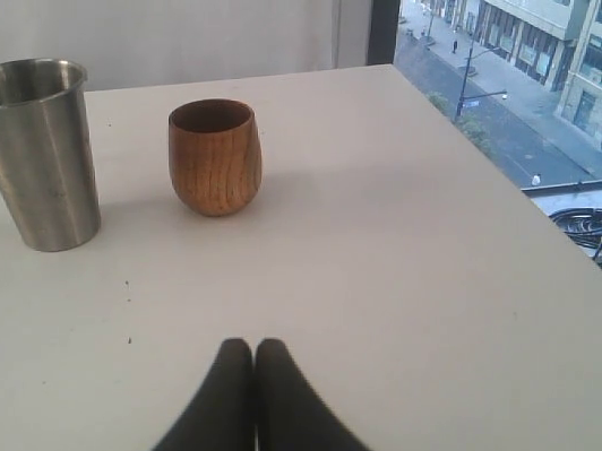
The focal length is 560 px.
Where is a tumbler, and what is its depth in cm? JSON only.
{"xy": [32, 153], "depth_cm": 38.2}
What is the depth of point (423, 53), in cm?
233.6
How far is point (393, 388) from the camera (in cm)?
32.8
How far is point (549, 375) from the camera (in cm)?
33.2
